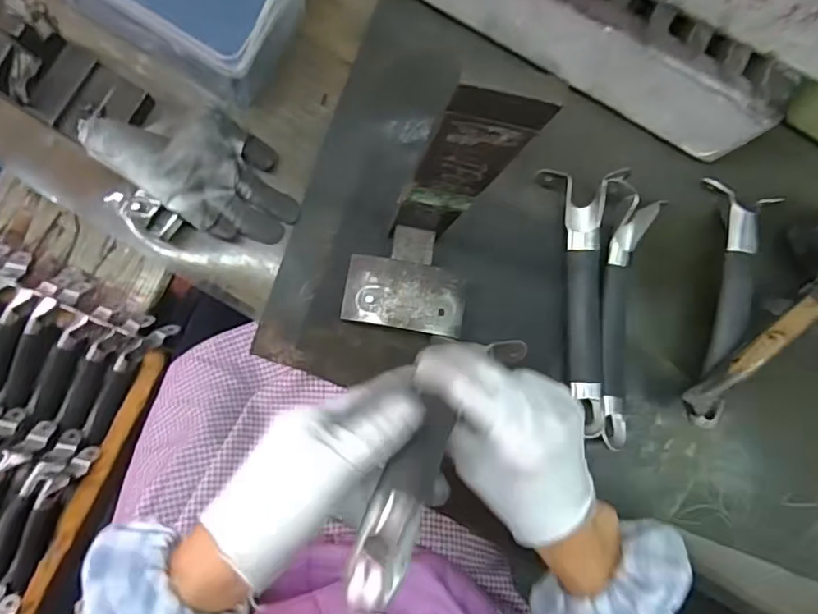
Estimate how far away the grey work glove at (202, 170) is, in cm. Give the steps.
Opposite edges: (90, 116), (276, 243)
Actual size ≈ 17.1 cm
Size in pixels = √((276 − 90)² + (243 − 116)²) = 225 px
Focal length ≈ 570 px
Depth = focal length × actual size / size in pixels = 570 × 17.1 / 225 = 43.3 cm
